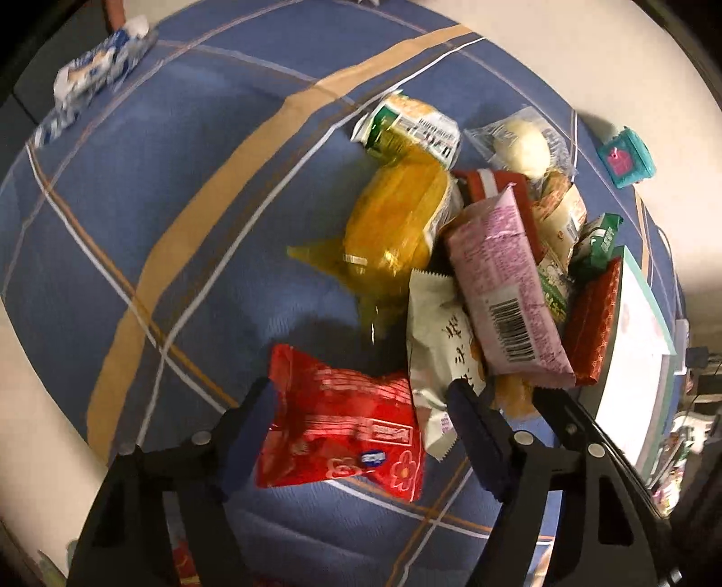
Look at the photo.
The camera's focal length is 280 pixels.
Estimate how far from the lens the spot at pixel (403, 271) is. Tell me briefly.
Roughly 129 mm from the viewpoint.
Point to a red snack packet, then give the depth in millimetres.
(341, 440), 110 mm
